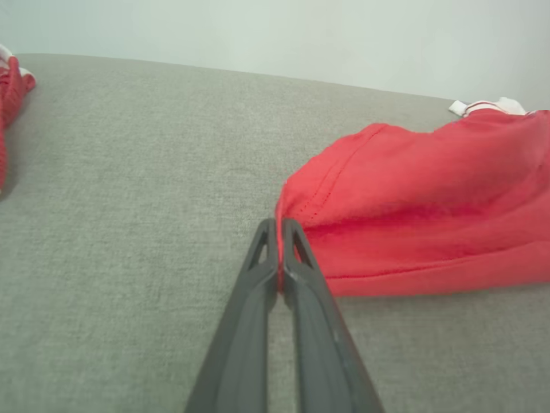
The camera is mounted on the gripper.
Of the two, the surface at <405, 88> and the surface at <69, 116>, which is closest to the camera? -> The surface at <69, 116>
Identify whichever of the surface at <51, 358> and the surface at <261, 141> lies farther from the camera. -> The surface at <261, 141>
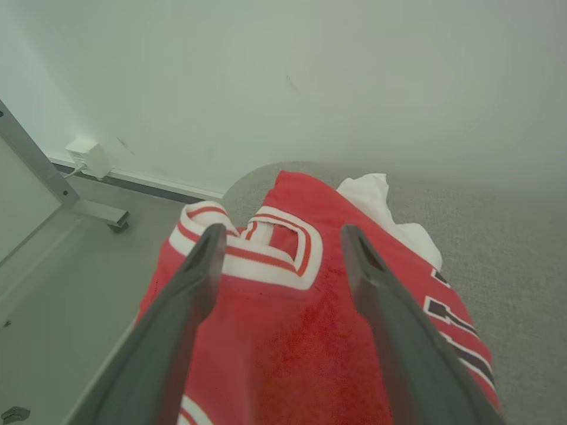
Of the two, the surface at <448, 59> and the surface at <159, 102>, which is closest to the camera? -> The surface at <448, 59>
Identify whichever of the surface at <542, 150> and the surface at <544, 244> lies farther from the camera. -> The surface at <542, 150>
